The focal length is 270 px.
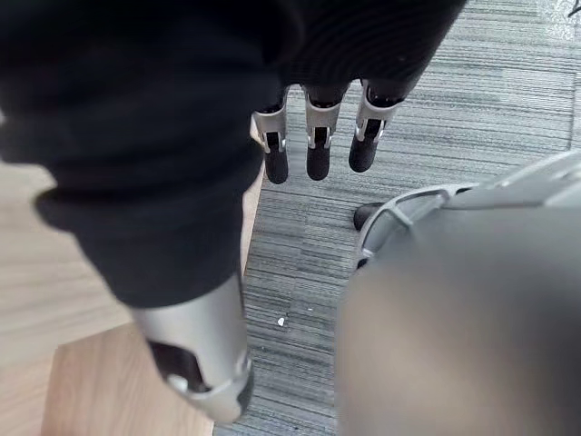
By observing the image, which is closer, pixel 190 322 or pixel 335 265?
pixel 190 322

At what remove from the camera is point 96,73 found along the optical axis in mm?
34

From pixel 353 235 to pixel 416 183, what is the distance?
166 millimetres

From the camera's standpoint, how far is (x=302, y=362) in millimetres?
574

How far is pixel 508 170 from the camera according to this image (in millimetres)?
536

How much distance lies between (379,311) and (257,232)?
50.0 centimetres

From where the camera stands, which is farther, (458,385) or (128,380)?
(128,380)

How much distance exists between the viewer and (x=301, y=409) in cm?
56.6

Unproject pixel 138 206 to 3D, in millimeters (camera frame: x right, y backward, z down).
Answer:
(-24, -45, -4)

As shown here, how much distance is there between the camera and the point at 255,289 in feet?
1.985

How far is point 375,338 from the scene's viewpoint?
11.9cm

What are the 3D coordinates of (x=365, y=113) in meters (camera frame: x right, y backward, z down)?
(0.044, -0.144, -0.061)

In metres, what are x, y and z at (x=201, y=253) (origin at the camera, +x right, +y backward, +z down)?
(-0.017, -0.057, 0.005)

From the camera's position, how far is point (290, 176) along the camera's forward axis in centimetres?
61.4

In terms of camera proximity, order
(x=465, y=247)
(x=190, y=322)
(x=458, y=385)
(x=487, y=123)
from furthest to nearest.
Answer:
(x=487, y=123) > (x=465, y=247) > (x=458, y=385) > (x=190, y=322)

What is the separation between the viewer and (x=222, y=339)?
7.2 cm

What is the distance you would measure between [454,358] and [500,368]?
0.013 meters

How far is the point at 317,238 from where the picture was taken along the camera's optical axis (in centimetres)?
59.1

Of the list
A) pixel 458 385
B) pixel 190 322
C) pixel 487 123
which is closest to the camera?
pixel 190 322

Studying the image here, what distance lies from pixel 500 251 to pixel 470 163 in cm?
54.6

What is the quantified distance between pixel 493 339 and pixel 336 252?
49.6 cm

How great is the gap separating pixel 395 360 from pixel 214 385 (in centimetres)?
6.9

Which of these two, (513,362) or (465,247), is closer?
(513,362)
